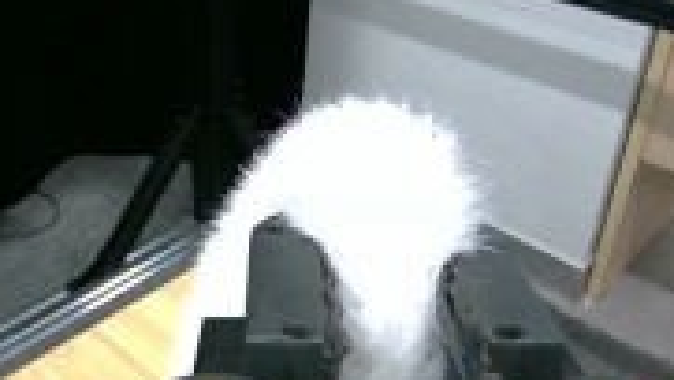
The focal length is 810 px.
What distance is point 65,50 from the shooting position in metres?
1.563

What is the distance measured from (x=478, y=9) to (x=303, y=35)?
318 mm

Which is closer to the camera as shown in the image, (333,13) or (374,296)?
(374,296)

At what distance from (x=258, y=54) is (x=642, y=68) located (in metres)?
0.670

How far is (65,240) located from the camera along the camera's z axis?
1.703 meters

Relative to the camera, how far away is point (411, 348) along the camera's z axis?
0.094 metres

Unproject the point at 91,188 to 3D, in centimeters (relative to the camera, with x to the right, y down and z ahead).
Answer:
(-57.8, -0.4, 187.4)

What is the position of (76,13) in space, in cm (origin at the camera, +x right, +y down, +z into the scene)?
(-50.1, -33.8, 154.1)

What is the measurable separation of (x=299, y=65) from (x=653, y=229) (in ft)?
2.729

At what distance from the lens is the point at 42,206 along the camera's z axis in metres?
1.798

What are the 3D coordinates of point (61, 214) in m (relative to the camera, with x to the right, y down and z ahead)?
(-0.619, 0.055, 1.785)

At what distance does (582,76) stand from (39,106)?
1.018 m

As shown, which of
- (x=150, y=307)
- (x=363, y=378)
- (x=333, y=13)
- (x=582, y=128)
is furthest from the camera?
(x=333, y=13)

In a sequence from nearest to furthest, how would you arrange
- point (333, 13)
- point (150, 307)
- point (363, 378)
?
point (363, 378), point (150, 307), point (333, 13)

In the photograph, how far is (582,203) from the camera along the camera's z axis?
4.948 feet

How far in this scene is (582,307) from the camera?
156.6cm

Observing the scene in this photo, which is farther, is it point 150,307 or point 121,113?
point 121,113

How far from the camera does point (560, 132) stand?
58.03 inches

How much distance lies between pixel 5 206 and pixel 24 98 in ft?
0.785

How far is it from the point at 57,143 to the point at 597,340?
1.125 m

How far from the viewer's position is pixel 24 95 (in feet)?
5.032

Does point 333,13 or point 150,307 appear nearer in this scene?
point 150,307

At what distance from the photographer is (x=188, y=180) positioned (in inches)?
75.06
